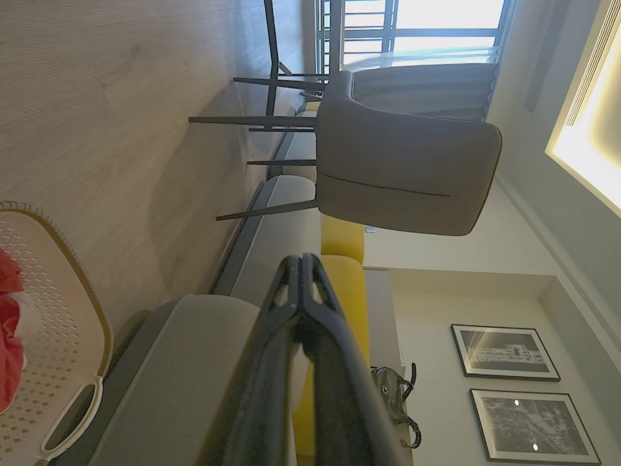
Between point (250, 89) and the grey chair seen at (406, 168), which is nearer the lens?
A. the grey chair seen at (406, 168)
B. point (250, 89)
A
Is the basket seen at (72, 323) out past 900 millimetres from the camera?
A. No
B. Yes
A
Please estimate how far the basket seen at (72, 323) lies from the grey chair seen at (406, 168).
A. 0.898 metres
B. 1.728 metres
A
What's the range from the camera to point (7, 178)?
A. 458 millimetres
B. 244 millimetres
A
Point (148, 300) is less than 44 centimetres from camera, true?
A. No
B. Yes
A
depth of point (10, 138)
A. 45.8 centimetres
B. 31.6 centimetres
A
